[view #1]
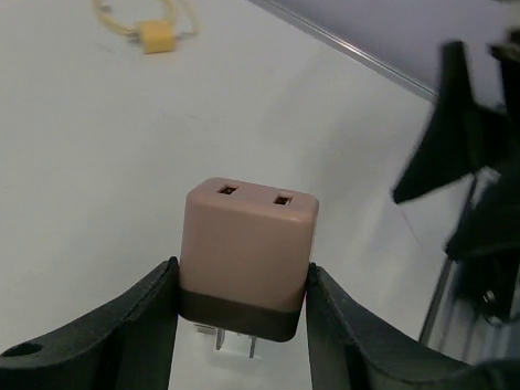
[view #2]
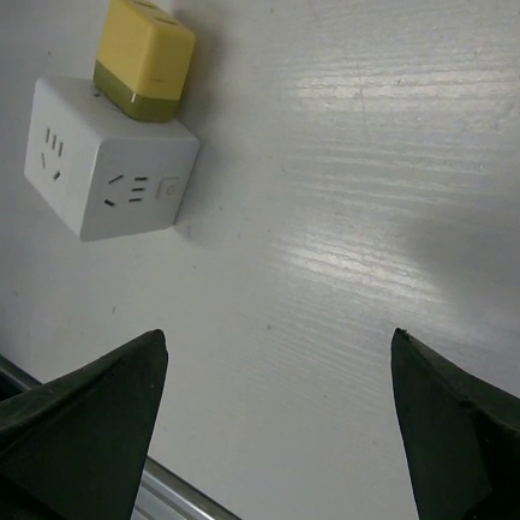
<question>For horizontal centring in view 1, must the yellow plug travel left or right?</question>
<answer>right</answer>
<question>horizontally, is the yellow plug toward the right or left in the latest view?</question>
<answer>left</answer>
